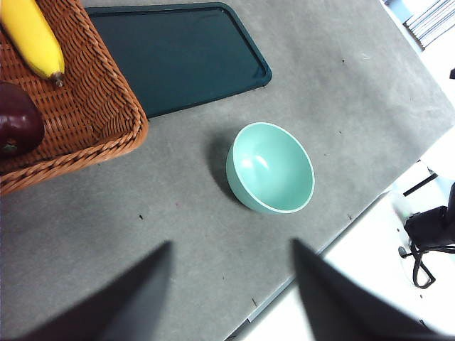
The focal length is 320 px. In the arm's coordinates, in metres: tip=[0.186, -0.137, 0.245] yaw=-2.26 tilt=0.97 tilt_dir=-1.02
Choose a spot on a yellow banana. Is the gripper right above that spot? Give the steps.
Yellow banana: pixel (24, 23)
Going straight down, the gripper lands at: (129, 318)
Offset right in the picture ≈ -0.152 m
Offset up in the picture ≈ 0.246 m
Picture right, in the arm's axes = (cos(yaw), sin(yaw)) = (cos(-2.26), sin(-2.26)) = (-0.636, -0.772)
Picture up, in the arm's axes = (-sin(yaw), cos(yaw)) = (0.772, -0.636)
Move = offset right × picture right + offset up × picture up = -0.152 × (-0.636, -0.772) + 0.246 × (0.772, -0.636) = (0.287, -0.039) m
Goal = tip + move = (0.186, -0.137) + (0.287, -0.039) = (0.473, -0.176) m
Distance to move = √(0.287² + (-0.039)²) = 0.290 m
Lined up (within 0.02 m)? 0.290 ≥ 0.02, so no
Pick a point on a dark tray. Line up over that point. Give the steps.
Dark tray: pixel (190, 55)
Going straight down, the gripper lands at: (129, 318)
Offset right in the picture ≈ 0.027 m
Offset up in the picture ≈ 0.348 m
Picture right, in the arm's axes = (cos(yaw), sin(yaw)) = (cos(-2.26), sin(-2.26)) = (-0.636, -0.772)
Picture up, in the arm's axes = (-sin(yaw), cos(yaw)) = (0.772, -0.636)
Move = offset right × picture right + offset up × picture up = 0.027 × (-0.636, -0.772) + 0.348 × (0.772, -0.636) = (0.251, -0.242) m
Goal = tip + move = (0.186, -0.137) + (0.251, -0.242) = (0.437, -0.379) m
Distance to move = √(0.251² + (-0.242)²) = 0.349 m
Lined up already (within 0.02 m)? 0.349 ≥ 0.02, so no
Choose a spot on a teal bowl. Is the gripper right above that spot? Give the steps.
Teal bowl: pixel (269, 167)
Going straight down, the gripper lands at: (129, 318)
Offset right in the picture ≈ 0.157 m
Offset up in the picture ≈ 0.199 m
Picture right, in the arm's axes = (cos(yaw), sin(yaw)) = (cos(-2.26), sin(-2.26)) = (-0.636, -0.772)
Picture up, in the arm's axes = (-sin(yaw), cos(yaw)) = (0.772, -0.636)
Move = offset right × picture right + offset up × picture up = 0.157 × (-0.636, -0.772) + 0.199 × (0.772, -0.636) = (0.054, -0.248) m
Goal = tip + move = (0.186, -0.137) + (0.054, -0.248) = (0.240, -0.385) m
Distance to move = √(0.054² + (-0.248)²) = 0.254 m
Lined up (within 0.02 m)? 0.254 ≥ 0.02, so no
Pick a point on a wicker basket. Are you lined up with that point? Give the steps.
Wicker basket: pixel (95, 121)
Going straight down, the gripper lands at: (129, 318)
Offset right in the picture ≈ -0.070 m
Offset up in the picture ≈ 0.184 m
Picture right, in the arm's axes = (cos(yaw), sin(yaw)) = (cos(-2.26), sin(-2.26)) = (-0.636, -0.772)
Picture up, in the arm's axes = (-sin(yaw), cos(yaw)) = (0.772, -0.636)
Move = offset right × picture right + offset up × picture up = -0.070 × (-0.636, -0.772) + 0.184 × (0.772, -0.636) = (0.187, -0.063) m
Goal = tip + move = (0.186, -0.137) + (0.187, -0.063) = (0.373, -0.200) m
Distance to move = √(0.187² + (-0.063)²) = 0.197 m
Lined up (within 0.02 m)? 0.197 ≥ 0.02, so no
